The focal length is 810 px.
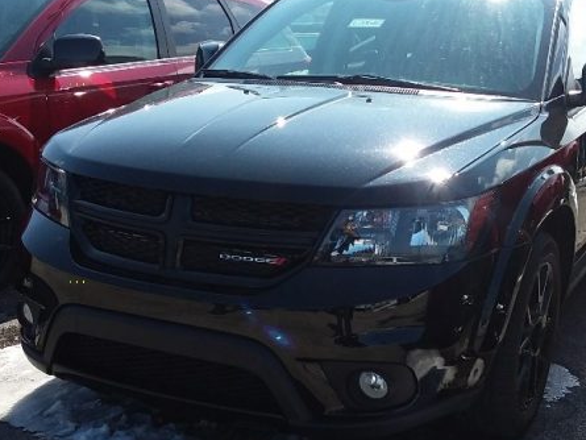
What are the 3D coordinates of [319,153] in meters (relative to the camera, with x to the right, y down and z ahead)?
(0.08, -0.21, 2.53)

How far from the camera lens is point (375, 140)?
103 inches

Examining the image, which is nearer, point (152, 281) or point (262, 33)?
point (152, 281)

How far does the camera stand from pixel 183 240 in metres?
2.47

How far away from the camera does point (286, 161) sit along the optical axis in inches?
98.1

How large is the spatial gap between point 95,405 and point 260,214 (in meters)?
1.34

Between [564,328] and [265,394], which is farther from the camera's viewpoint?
[564,328]

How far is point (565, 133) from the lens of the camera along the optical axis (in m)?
3.20

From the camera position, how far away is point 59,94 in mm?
4677

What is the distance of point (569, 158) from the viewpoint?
10.5ft

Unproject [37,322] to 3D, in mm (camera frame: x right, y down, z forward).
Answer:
(-866, 346, 2791)

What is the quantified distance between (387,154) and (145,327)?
0.91 meters

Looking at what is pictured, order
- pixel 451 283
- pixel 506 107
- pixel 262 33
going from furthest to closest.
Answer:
pixel 262 33, pixel 506 107, pixel 451 283

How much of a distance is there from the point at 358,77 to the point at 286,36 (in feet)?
2.15

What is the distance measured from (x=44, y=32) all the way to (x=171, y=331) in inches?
115

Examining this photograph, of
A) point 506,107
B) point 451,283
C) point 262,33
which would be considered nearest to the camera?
point 451,283

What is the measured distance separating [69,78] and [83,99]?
143 millimetres

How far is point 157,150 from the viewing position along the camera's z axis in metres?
2.64

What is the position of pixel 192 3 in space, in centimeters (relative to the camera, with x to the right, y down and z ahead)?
(-73, -158, 592)

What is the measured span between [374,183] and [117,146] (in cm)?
91

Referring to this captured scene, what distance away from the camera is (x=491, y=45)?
343 cm

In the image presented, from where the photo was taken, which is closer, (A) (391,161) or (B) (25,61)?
(A) (391,161)

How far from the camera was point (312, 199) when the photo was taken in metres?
2.36
